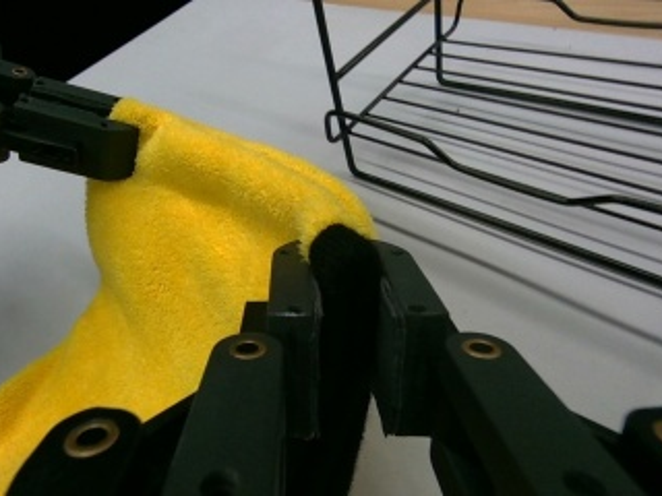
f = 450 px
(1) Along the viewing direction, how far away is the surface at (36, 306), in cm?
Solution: Roughly 25 cm.
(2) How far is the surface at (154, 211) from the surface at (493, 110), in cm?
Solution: Close to 23 cm.
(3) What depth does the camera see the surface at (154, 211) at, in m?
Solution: Roughly 0.17 m from the viewpoint.
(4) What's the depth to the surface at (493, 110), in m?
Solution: That's 0.29 m.
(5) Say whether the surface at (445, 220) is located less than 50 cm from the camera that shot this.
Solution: Yes.
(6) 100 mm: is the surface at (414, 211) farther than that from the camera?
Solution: Yes.
